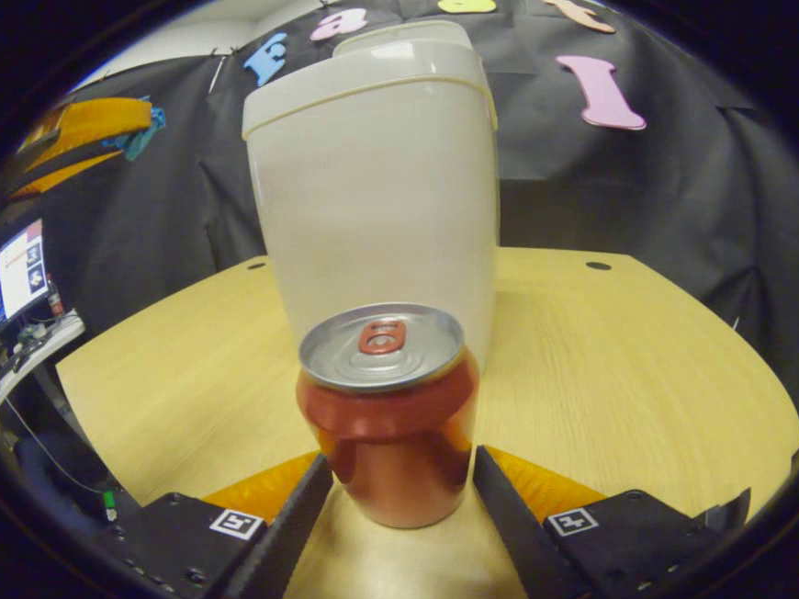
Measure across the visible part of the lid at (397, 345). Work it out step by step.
Physical size ≈ 5.6 cm
Edge pixels: (300, 357), (463, 337)
Apparent size = √((463 - 300)² + (357 - 337)²) = 164 px
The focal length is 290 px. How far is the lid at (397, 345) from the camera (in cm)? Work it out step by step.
Depth = focal length × physical size / apparent size = 290 × 5.6 / 164 = 9.9 cm
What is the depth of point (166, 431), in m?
0.188
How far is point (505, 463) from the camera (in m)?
0.117
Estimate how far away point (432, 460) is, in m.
0.092
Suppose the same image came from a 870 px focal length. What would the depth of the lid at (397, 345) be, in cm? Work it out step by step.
Depth = focal length × physical size / apparent size = 870 × 5.6 / 164 = 29.7 cm
